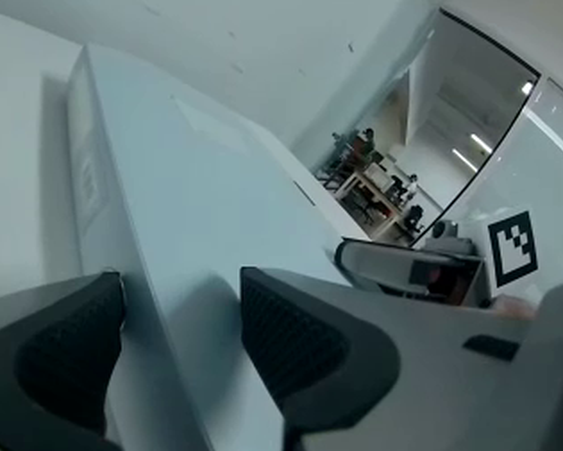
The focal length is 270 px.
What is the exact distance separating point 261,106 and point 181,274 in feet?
3.52

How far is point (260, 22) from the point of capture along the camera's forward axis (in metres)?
0.69

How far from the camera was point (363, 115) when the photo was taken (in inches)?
58.78

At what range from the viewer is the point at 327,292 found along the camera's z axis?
86mm

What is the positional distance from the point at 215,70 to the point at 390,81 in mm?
1260

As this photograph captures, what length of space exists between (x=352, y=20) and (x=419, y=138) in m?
4.60

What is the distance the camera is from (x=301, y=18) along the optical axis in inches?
31.28

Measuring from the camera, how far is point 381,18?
1.15m

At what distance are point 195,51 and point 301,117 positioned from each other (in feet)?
2.63

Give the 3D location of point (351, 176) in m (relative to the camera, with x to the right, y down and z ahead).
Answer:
(1.079, -0.711, 4.277)

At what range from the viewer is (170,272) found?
105mm

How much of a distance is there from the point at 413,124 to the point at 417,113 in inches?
14.93

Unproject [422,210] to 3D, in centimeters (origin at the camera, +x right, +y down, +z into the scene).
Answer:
(259.4, -17.6, 515.0)

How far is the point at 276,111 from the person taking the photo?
3.799 ft

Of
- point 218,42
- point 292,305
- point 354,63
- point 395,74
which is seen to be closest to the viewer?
point 292,305

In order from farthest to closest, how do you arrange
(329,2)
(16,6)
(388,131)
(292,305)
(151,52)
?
(388,131), (329,2), (151,52), (16,6), (292,305)

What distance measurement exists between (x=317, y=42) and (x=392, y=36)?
2.354 feet

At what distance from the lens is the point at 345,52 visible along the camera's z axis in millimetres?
1169

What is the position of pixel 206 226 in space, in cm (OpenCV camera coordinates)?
(-3.5, 0.1, 13.0)

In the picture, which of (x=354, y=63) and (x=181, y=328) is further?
(x=354, y=63)

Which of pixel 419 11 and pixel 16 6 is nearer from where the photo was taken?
pixel 16 6

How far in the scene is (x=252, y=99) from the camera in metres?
0.98
